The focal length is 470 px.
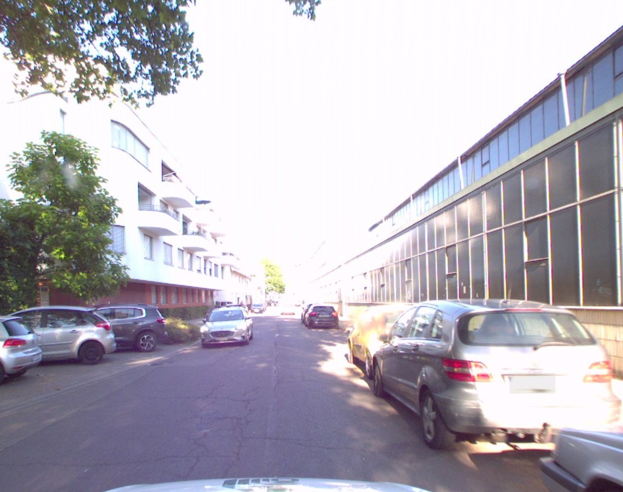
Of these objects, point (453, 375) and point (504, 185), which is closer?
point (453, 375)

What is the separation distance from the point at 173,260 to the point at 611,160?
1226 inches

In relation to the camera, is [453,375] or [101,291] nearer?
[453,375]

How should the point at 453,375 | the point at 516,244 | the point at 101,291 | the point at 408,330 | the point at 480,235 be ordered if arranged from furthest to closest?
1. the point at 101,291
2. the point at 480,235
3. the point at 516,244
4. the point at 408,330
5. the point at 453,375

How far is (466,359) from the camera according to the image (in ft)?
14.8

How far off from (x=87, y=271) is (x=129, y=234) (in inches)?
256

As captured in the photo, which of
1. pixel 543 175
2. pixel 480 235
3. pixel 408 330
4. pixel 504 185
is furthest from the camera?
pixel 480 235

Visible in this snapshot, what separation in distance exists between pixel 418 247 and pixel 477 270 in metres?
5.68

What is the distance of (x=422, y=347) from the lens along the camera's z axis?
546cm

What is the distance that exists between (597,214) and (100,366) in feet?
39.3

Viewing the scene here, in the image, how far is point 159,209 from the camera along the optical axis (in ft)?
107

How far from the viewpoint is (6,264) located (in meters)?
16.3

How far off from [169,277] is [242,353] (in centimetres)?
2112

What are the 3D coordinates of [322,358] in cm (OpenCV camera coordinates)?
(25, 310, 1287)

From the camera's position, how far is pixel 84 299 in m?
19.6

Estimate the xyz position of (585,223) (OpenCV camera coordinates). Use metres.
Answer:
(4.95, -0.33, 9.45)

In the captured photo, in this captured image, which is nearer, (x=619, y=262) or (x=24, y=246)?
(x=619, y=262)

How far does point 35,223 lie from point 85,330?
766 cm

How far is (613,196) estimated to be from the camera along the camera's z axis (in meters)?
8.61

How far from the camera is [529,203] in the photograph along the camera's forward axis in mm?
11189

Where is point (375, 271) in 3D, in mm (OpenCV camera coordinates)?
(3513, 1591, 27928)

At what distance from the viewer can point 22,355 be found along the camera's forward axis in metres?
9.06

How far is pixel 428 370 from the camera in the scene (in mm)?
5117
